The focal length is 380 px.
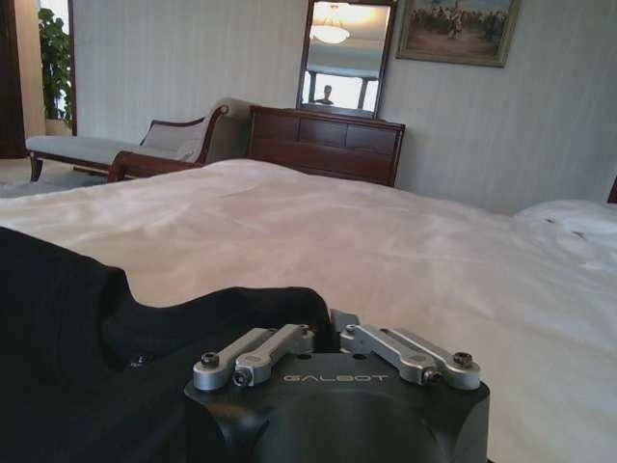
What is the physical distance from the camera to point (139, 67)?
138.50 inches

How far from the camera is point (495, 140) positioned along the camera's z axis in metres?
2.90

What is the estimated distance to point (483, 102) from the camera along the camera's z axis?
285.8 cm

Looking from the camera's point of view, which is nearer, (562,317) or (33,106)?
(562,317)

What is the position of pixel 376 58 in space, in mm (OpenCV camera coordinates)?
(569, -1378, 2945)

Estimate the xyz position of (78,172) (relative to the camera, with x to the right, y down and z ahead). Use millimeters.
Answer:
(-2199, -606, 3662)

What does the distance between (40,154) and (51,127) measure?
6.681ft

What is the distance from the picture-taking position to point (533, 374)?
0.991ft

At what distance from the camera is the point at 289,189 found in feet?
2.94

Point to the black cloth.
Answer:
(58, 318)

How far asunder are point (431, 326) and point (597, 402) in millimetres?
129

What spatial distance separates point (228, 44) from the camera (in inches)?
127.97

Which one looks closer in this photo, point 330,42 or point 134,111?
point 330,42

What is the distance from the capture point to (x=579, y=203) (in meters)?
1.15

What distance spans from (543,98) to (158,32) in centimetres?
324.6

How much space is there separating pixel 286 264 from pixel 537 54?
312.1cm

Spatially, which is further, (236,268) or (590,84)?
(590,84)

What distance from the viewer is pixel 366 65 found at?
117.21 inches
